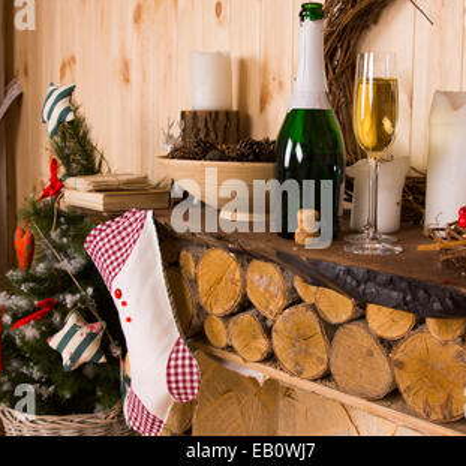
The green champagne bottle sits 4 ft from the camera.
Seen from the camera, the christmas stocking located at <146, 321> lies at a depth of 5 ft.
Between the champagne glass located at <373, 138> and the white wicker basket, the one lying at greater depth is the white wicker basket.
The white pillar candle located at <459, 153> appears at a camera distance of 4 ft.
In camera coordinates, point <315, 210> has a depth of 4 ft.
The straight-line distance between the white wicker basket located at <65, 423> and the christmas stocking located at <146, 321> is 1 ft.
The distance from the camera to point <213, 268> is 4 ft.
